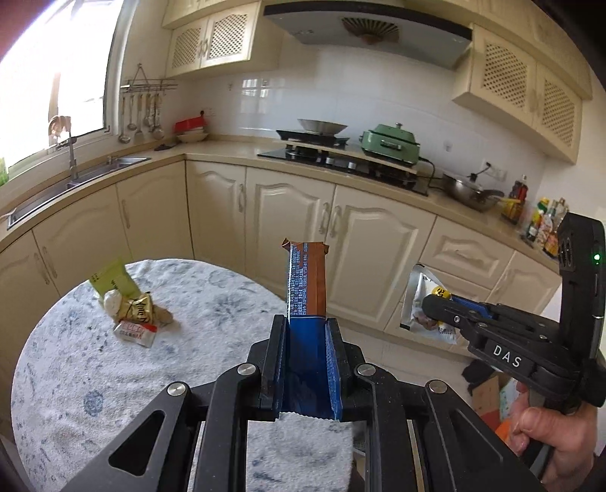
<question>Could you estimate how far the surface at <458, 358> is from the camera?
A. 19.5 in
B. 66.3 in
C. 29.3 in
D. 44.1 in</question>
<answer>D.</answer>
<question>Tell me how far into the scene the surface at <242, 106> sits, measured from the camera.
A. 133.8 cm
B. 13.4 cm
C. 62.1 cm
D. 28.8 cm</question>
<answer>A.</answer>
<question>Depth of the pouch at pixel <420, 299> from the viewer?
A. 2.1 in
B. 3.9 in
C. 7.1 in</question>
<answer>C.</answer>
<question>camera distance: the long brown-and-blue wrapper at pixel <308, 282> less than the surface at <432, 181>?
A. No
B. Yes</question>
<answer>B.</answer>
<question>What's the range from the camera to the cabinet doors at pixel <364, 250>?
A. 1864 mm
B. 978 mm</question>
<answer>B.</answer>
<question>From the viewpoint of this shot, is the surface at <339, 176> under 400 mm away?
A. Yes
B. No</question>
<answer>B.</answer>
